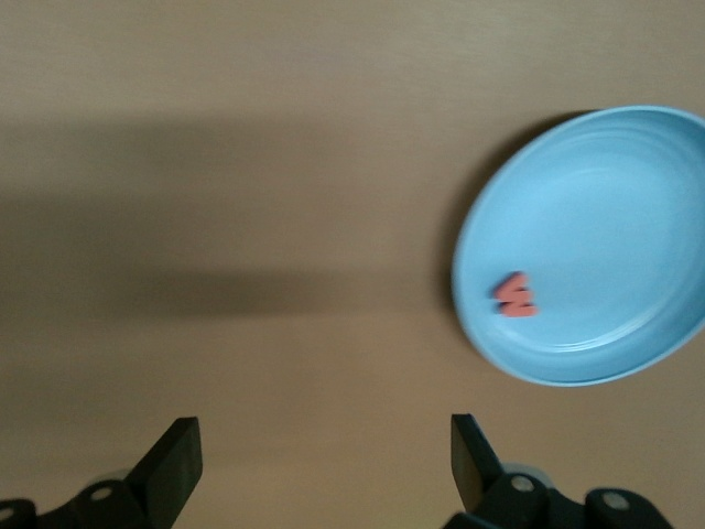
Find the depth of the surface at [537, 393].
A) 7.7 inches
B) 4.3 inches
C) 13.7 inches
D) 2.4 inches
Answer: C
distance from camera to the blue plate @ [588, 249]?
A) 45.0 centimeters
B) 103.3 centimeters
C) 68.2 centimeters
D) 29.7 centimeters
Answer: D
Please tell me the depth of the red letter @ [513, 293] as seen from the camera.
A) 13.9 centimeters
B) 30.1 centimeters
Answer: B
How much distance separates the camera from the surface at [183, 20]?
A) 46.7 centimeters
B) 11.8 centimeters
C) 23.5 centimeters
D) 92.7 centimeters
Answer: C
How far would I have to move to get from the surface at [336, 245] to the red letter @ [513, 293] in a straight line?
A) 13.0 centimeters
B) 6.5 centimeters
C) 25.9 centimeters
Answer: A
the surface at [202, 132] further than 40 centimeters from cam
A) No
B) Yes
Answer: A
